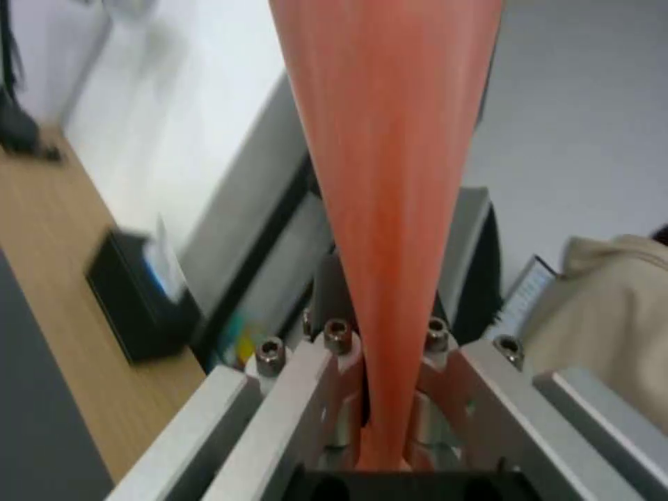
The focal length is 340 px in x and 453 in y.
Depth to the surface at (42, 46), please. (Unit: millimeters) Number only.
979

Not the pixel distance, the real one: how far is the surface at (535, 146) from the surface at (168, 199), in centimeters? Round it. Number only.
251

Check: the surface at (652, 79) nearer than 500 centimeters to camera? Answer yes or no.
yes

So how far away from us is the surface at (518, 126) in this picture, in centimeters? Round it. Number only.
248

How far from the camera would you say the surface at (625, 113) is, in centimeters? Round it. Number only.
224

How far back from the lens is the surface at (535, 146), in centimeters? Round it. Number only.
243

